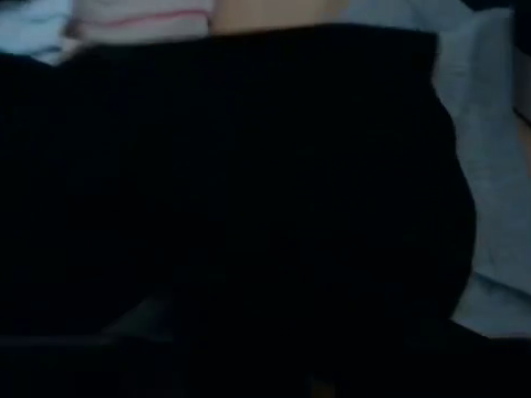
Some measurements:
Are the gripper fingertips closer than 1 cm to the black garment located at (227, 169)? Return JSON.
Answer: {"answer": false}
